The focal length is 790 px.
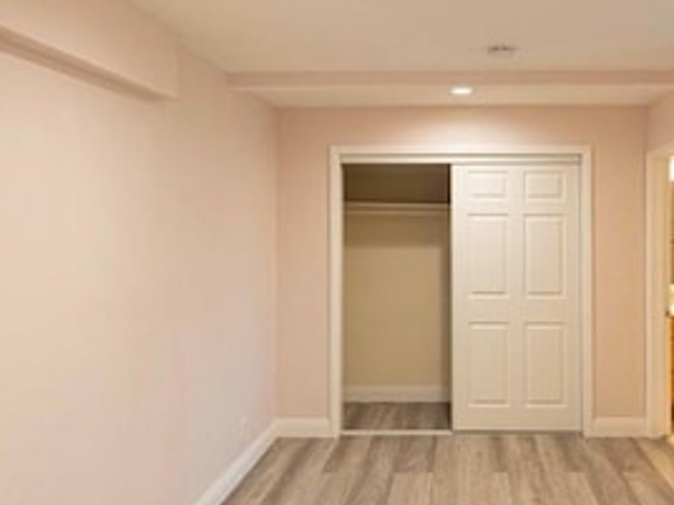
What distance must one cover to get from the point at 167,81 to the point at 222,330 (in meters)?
1.48

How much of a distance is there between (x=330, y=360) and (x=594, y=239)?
83.7 inches

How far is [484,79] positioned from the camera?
4410 millimetres

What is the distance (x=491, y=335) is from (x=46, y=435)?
3.85 metres

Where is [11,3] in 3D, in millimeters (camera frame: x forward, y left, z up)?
(2435, 872, 663)

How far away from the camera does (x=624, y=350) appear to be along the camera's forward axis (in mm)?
5528

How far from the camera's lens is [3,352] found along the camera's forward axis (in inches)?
93.5

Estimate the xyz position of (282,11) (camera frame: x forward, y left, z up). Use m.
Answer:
(3.34, 0.19, 0.93)

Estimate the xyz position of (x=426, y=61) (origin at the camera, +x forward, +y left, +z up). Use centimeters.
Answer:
(416, -48, 96)

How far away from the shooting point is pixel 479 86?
14.7 ft

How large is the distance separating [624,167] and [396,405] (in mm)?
2919

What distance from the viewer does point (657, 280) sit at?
17.8 feet

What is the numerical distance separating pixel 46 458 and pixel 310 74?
2681 mm

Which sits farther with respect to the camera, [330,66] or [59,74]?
[330,66]

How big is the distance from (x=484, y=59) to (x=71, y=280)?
232cm

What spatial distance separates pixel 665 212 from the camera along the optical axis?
17.7 ft

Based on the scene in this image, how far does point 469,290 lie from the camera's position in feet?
19.2

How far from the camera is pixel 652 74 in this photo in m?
4.28

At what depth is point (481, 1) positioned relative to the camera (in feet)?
10.2

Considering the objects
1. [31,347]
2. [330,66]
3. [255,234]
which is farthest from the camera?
[255,234]

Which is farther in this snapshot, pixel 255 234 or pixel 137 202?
pixel 255 234

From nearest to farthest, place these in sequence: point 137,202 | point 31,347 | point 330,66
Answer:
1. point 31,347
2. point 137,202
3. point 330,66

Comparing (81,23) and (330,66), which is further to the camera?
(330,66)
